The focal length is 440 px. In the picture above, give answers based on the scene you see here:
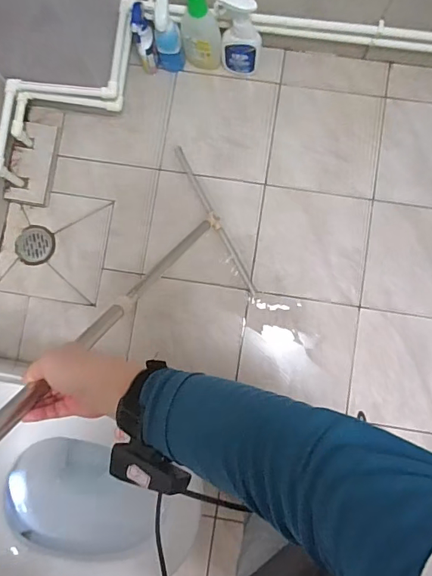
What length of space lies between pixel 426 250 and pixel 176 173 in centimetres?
69.6

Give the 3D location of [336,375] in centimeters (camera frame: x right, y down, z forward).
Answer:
(31.4, 22.7, 114.5)

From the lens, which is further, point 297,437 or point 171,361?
point 171,361

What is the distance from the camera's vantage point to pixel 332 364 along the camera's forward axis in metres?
1.149

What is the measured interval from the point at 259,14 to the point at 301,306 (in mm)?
729

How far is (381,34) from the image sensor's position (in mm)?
1065

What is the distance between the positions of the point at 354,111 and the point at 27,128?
889mm

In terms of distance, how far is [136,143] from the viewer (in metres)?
1.225

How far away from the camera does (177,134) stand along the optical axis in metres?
1.231

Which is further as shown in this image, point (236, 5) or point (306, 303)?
point (306, 303)

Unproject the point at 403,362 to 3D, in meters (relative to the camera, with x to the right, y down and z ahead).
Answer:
(0.481, 0.192, 1.132)

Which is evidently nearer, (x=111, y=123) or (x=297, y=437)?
(x=297, y=437)

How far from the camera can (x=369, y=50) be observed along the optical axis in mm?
1142

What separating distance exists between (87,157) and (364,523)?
3.976ft

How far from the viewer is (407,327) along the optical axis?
3.736 feet

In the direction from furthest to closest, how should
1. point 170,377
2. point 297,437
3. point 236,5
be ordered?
1. point 236,5
2. point 170,377
3. point 297,437

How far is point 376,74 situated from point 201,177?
541 millimetres

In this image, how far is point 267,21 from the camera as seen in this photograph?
108.9 cm

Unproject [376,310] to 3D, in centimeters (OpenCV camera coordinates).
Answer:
(41.8, 5.8, 114.7)

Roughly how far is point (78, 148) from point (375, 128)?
810 millimetres

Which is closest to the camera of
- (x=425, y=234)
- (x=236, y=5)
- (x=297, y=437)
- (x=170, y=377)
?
(x=297, y=437)

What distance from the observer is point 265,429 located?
28.1 cm

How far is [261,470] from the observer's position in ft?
0.928
